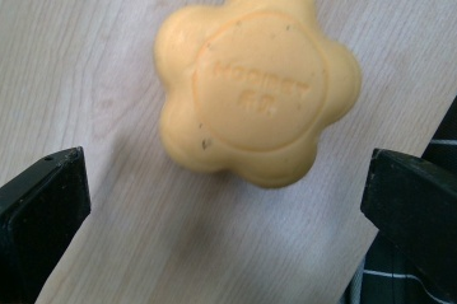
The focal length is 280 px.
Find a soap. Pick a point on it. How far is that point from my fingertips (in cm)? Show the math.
Where the fingertips would meet: at (220, 157), depth ~ 11.2 cm
Soap: at (257, 89), depth ~ 7.4 cm
Ahead = object depth - fingertip depth = 7.4 - 11.2 = -3.8 cm
Right of the fingertips ~ 0.7 cm
Down from the fingertips ~ -1.9 cm
Straight-line distance = sqrt(ahead**2 + right**2 + down**2) = sqrt((-3.8)**2 + 0.7**2 + (-1.9)**2) = 4.3 cm
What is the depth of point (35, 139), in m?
0.11
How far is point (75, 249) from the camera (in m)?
0.12
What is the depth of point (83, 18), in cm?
10.4
